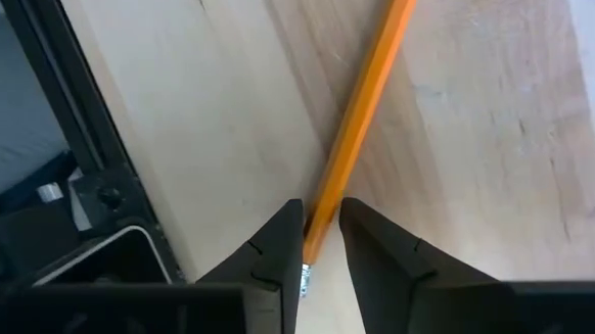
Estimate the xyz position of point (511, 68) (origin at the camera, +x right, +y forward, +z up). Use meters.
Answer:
(0.053, 0.080, 0.024)

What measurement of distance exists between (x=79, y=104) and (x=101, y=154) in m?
0.02

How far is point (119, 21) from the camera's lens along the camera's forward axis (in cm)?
9.1

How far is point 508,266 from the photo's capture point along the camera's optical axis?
3.66 inches

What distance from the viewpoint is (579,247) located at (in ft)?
0.29

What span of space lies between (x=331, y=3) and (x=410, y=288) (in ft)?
0.22

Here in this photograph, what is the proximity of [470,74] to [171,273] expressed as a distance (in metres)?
0.10

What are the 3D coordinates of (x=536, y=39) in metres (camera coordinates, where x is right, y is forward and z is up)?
(0.058, 0.078, 0.031)

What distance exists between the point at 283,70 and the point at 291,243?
0.04 metres

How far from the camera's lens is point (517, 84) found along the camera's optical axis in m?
0.08

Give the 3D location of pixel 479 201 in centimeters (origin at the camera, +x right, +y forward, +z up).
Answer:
(4.9, 8.8, -0.9)

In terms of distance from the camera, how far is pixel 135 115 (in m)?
0.10

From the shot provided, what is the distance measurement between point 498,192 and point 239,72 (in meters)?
0.07

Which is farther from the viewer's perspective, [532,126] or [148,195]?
[148,195]

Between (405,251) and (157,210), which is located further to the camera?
(157,210)

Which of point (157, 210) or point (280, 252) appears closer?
point (280, 252)

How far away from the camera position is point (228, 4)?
0.275 feet

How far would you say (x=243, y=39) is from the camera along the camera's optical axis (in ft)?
0.28

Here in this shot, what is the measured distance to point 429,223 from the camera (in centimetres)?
9.2

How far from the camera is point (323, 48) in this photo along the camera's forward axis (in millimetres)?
83

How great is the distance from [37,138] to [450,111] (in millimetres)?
119
